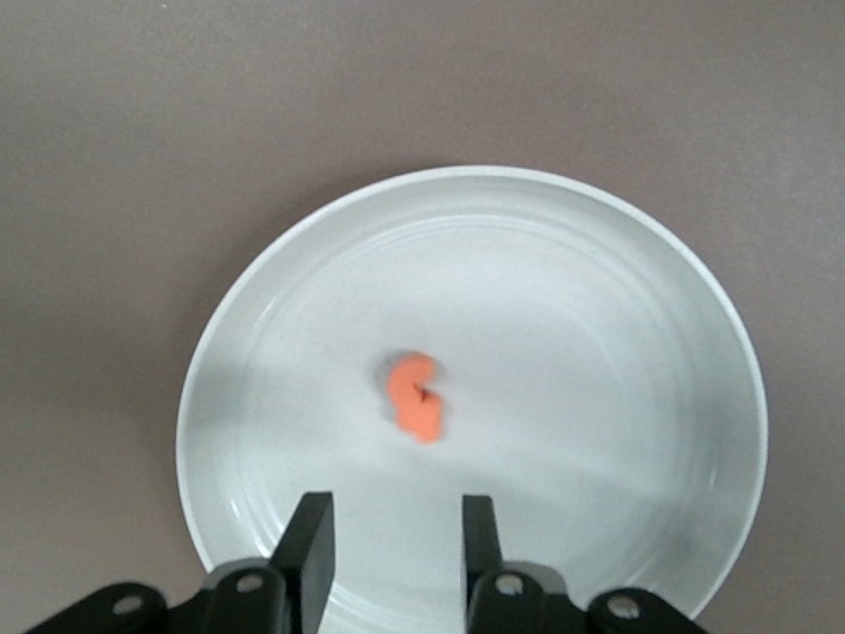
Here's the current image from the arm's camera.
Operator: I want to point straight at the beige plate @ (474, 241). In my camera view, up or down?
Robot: up
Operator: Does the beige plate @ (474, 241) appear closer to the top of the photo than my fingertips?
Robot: yes
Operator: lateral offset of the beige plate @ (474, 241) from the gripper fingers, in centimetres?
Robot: 2.2cm right
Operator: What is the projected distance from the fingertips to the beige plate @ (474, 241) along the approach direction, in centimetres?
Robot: roughly 7.0cm
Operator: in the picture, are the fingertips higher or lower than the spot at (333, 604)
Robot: higher
